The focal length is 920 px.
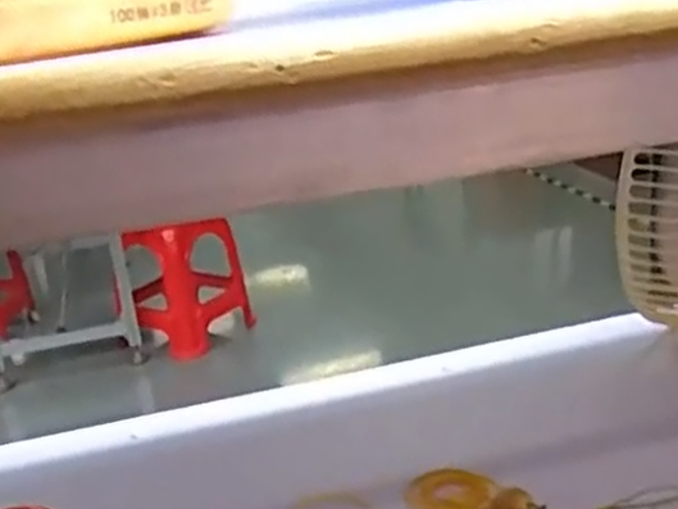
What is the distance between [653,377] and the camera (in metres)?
0.618

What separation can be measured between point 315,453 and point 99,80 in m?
0.408

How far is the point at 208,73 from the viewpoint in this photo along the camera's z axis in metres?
0.228

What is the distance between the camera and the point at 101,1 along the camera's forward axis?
0.780ft

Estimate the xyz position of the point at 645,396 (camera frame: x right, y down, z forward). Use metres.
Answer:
(0.208, 0.098, 0.616)

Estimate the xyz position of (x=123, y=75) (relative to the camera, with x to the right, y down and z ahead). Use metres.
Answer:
(-0.051, -0.041, 0.223)

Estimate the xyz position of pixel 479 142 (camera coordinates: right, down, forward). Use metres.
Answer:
(0.046, -0.035, 0.305)

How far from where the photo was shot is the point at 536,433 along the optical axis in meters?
0.619

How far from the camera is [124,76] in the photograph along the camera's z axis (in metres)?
0.223

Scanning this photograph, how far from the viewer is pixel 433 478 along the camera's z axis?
0.507 m

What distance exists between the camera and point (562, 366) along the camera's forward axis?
0.621 meters

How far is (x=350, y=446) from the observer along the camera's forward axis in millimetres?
602

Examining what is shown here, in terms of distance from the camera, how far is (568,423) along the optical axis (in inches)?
24.30
